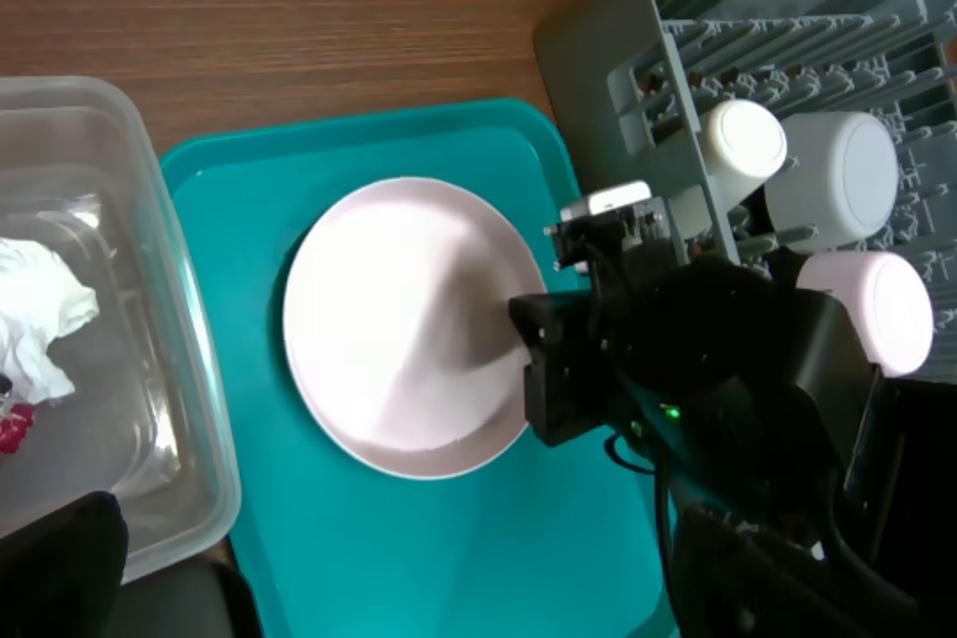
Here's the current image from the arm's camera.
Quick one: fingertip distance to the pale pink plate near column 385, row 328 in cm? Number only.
26.7
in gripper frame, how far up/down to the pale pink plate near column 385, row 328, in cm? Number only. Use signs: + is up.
-9.0
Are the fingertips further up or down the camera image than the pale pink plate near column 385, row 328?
down
